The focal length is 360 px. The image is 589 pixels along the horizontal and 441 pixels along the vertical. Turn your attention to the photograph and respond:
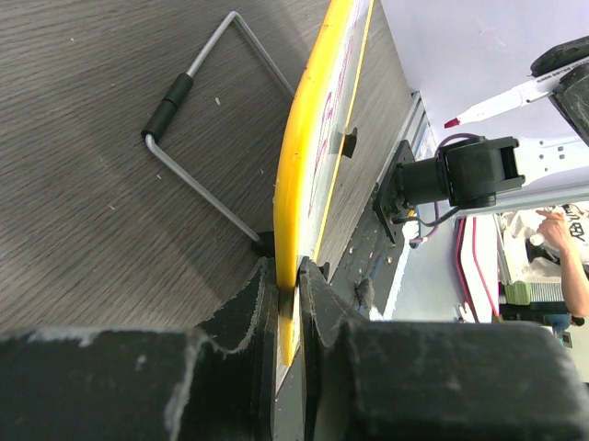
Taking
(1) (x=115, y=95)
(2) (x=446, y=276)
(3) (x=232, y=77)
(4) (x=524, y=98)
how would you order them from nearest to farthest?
(4) (x=524, y=98)
(1) (x=115, y=95)
(3) (x=232, y=77)
(2) (x=446, y=276)

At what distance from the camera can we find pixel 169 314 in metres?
0.202

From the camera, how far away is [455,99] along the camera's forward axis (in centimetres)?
70.3

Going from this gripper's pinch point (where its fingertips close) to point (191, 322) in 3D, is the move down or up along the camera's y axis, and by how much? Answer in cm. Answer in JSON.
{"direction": "down", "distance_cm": 4.1}

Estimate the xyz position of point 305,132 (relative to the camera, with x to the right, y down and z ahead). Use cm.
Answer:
(0.2, -1.9, 7.8)

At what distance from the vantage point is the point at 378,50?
0.582 m

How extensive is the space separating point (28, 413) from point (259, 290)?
7.5 cm

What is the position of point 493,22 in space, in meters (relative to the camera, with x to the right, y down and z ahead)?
(0.334, -0.338, 0.602)

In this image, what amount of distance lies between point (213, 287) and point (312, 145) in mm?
166

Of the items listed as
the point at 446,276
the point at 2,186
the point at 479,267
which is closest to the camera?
the point at 2,186

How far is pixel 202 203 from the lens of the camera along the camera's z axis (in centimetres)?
23.4

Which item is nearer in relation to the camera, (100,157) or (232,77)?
(100,157)

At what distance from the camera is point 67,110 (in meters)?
0.174

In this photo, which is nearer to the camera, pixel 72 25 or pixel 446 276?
pixel 72 25

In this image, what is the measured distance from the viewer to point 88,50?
18.7 cm

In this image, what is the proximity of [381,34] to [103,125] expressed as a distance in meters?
0.558

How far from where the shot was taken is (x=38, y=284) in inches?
6.03

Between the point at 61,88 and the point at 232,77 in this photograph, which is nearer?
the point at 61,88

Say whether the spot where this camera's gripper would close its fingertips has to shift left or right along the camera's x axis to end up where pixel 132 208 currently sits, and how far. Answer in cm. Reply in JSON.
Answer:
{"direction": "left", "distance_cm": 8.5}

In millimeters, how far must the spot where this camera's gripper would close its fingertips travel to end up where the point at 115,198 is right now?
103

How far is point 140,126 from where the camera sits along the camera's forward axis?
0.205m

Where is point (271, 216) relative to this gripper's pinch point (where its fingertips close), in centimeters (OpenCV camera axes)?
(-1.6, -2.3, 14.1)

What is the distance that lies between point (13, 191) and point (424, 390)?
180mm

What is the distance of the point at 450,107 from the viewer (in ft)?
2.349

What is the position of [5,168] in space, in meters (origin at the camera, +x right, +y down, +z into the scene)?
(-0.122, -0.023, 0.150)

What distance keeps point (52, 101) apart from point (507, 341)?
0.203 metres

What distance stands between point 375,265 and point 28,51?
37.3 centimetres
